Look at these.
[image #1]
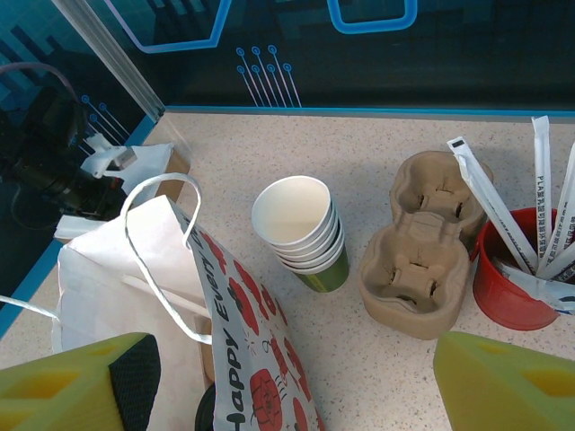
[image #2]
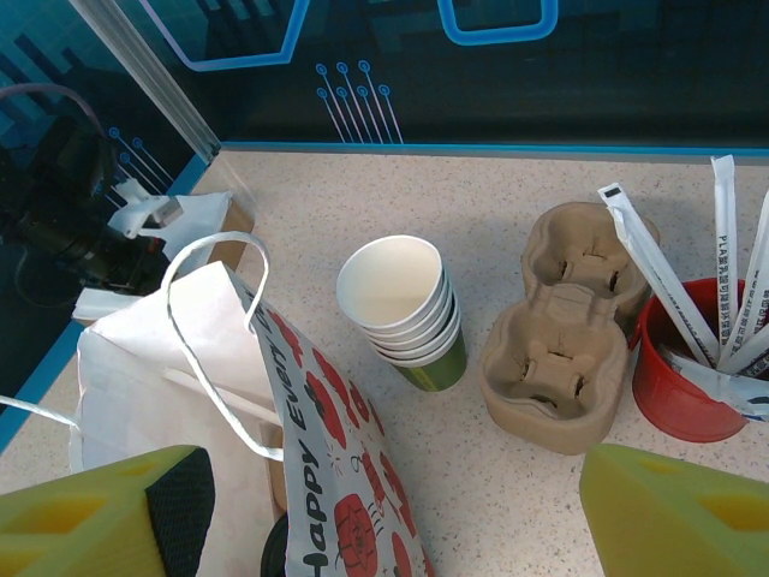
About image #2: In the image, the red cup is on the right.
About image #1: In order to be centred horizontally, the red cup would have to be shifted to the left.
